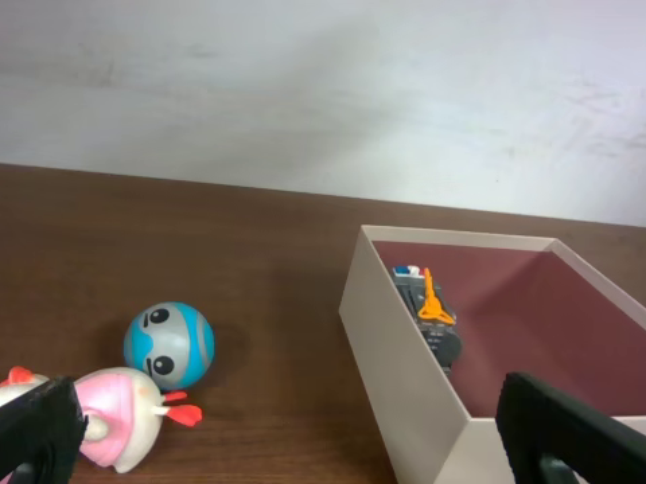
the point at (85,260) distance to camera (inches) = 15.9
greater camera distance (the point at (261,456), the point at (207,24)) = point at (207,24)
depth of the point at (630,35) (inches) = 23.9
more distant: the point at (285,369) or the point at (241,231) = point at (241,231)
